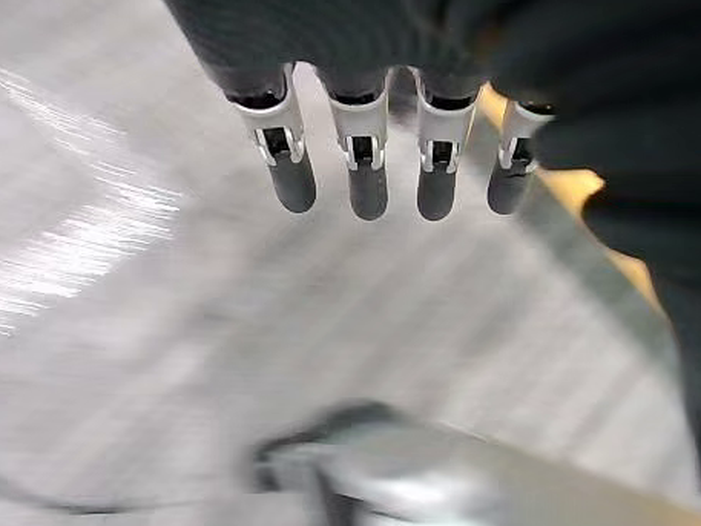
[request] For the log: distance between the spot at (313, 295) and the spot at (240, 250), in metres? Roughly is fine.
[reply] ~0.10 m
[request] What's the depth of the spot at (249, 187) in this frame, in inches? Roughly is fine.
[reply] ~23 in
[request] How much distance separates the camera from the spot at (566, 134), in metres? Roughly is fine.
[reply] ~0.06 m
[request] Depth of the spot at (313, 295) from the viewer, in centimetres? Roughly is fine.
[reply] ~57 cm
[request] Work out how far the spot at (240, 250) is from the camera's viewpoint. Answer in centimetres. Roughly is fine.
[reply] ~58 cm
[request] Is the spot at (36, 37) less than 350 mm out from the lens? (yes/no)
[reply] No
